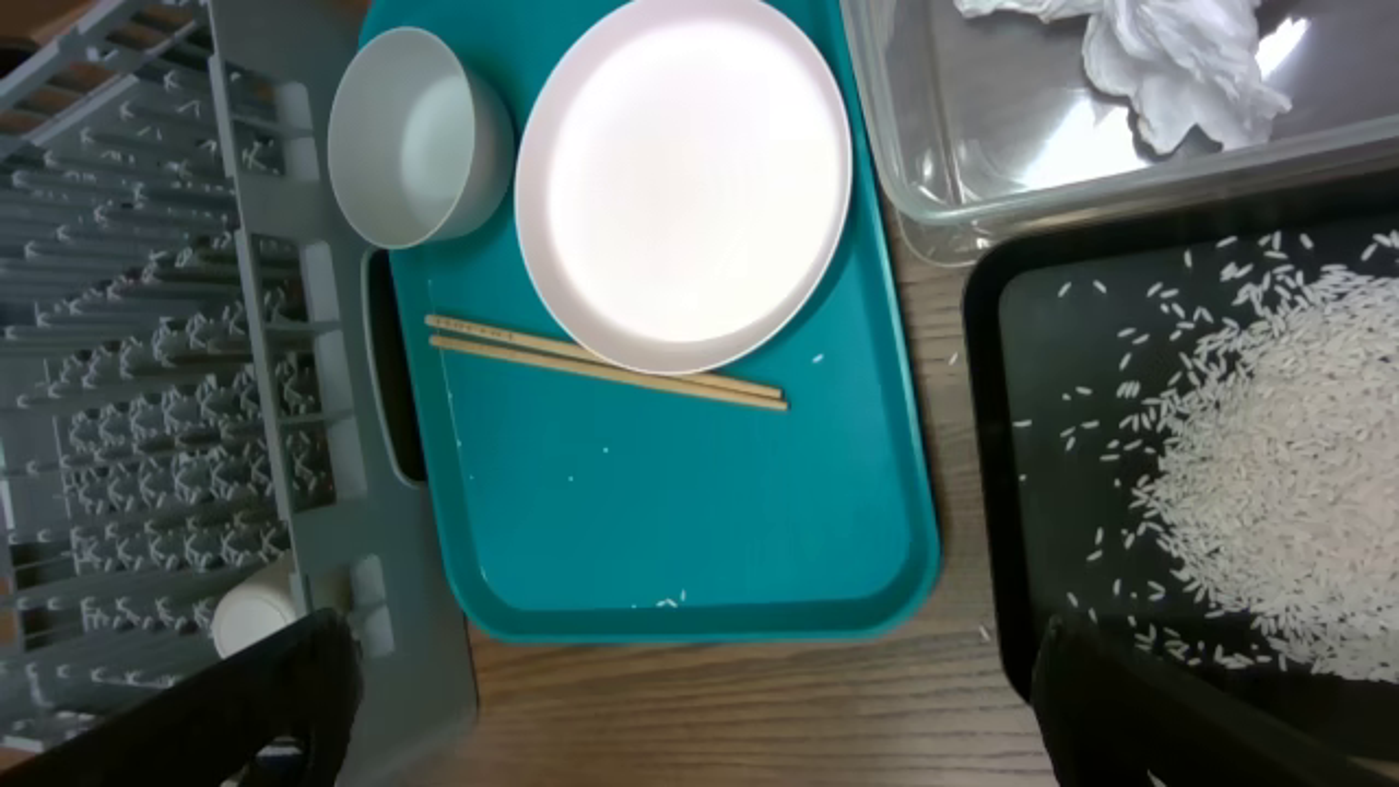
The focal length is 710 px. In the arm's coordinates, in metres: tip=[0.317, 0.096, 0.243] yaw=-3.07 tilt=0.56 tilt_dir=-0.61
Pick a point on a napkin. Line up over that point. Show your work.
Napkin: pixel (1183, 53)
Where the gripper would land: (939, 427)
Gap right in the image ≈ 0.078 m
Gap up in the image ≈ 0.133 m
Image right, in the arm's axes = (cos(yaw), sin(yaw)) = (cos(-3.07), sin(-3.07)) = (-0.997, -0.072)
Image up, in the arm's axes = (-sin(yaw), cos(yaw)) = (0.072, -0.997)
Move = gap right · image right + gap up · image up = 0.078 · (-0.997, -0.072) + 0.133 · (0.072, -0.997) = (-0.068, -0.138) m
Goal = tip + move = (0.317, 0.096) + (-0.068, -0.138) = (0.249, -0.042) m
Distance to move = √((-0.068)² + (-0.138)²) = 0.154 m
Lined up before the move (within 0.02 m)? 0.154 ≥ 0.02, so no
